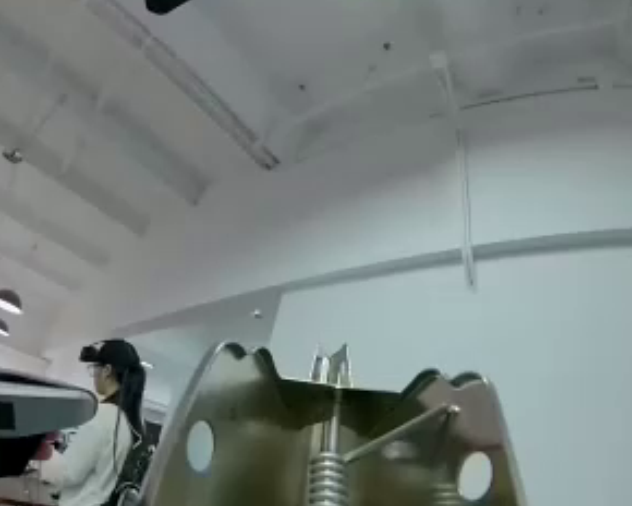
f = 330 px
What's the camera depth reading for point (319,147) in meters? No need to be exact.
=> Point (319,147) is at a depth of 2.8 metres.
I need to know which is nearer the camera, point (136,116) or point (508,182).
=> Of point (136,116) and point (508,182), nearest the camera position is point (508,182).
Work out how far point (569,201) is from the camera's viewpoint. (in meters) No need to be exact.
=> In camera coordinates, point (569,201) has a depth of 1.2 metres.
